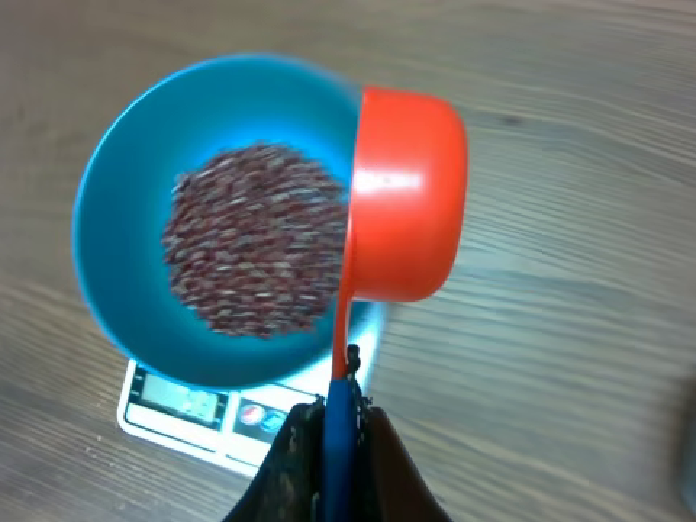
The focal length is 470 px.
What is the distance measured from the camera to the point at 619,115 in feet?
1.036

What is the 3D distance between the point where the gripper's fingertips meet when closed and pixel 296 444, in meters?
0.025

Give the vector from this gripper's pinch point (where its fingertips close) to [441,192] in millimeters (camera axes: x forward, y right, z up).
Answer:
(21, 22, 51)

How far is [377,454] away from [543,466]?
269 mm

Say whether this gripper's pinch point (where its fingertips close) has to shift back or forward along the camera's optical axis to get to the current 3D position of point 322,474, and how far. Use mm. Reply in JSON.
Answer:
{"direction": "back", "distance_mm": 30}

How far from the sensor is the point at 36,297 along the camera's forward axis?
34.6 centimetres

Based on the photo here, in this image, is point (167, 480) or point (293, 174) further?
point (167, 480)

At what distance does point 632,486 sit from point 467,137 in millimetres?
245

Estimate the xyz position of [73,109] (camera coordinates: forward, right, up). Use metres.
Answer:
(0.366, -0.214, 0.118)

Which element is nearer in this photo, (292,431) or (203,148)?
(292,431)

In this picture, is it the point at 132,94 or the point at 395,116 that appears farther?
the point at 132,94

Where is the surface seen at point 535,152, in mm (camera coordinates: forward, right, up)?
(319, 128, 74)

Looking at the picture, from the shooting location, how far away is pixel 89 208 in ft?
0.796

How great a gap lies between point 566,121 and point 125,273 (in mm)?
297

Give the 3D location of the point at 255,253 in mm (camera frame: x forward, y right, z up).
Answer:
(274, -53, 5)

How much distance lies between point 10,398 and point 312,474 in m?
0.365

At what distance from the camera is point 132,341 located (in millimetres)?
232

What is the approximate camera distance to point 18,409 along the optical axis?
0.336 meters

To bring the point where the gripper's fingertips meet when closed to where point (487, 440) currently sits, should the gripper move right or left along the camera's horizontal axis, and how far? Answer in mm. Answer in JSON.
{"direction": "right", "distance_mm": 88}

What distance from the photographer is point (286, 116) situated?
0.907 feet

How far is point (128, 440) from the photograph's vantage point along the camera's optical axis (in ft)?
1.061

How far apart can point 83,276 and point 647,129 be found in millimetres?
356

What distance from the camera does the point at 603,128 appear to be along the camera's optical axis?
316mm

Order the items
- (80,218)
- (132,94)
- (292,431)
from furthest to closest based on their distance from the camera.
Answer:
(132,94)
(80,218)
(292,431)

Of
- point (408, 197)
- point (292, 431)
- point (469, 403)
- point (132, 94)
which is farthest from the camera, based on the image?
point (132, 94)

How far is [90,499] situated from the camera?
32.1cm

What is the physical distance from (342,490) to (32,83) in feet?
1.408
